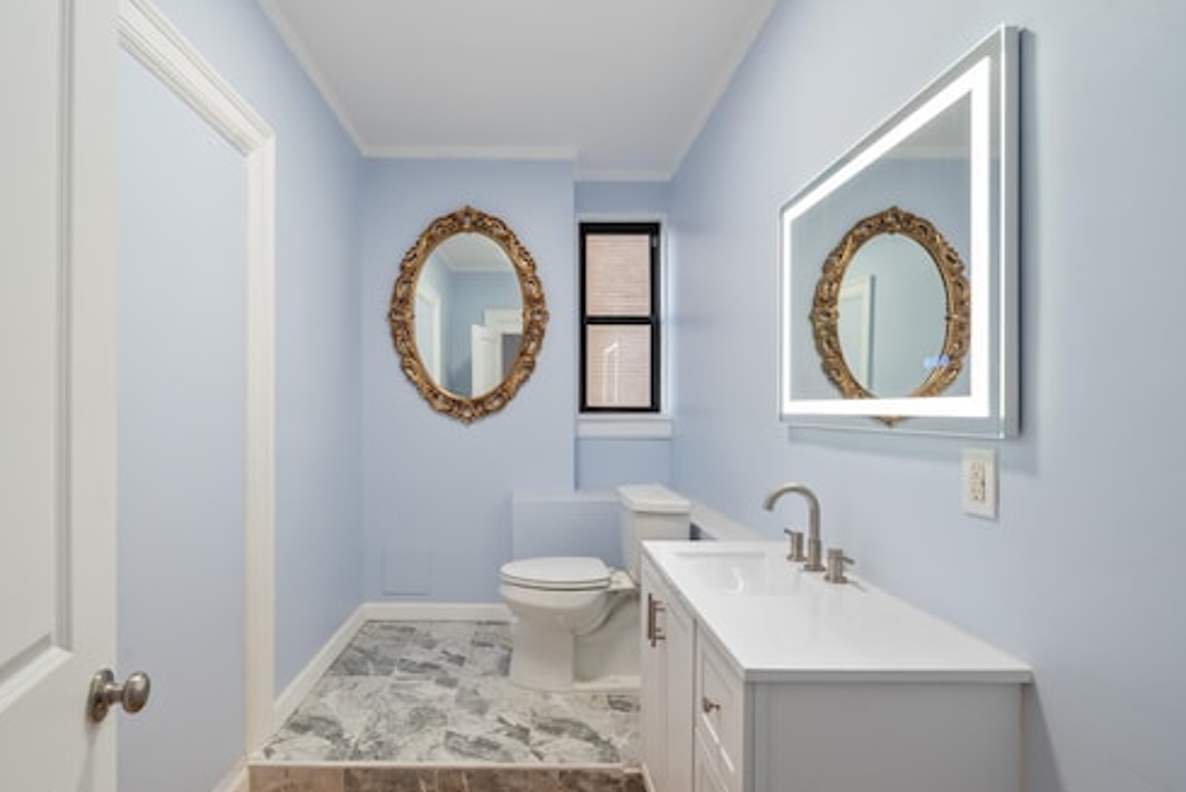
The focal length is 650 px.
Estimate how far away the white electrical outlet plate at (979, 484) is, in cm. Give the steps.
Edges: (979, 448), (979, 518)
True size ≈ 11.7 cm
Apparent size = 518 - 448 = 70 px
Depth = focal length · true size / apparent size = 650 · 11.7 / 70 = 108.6 cm
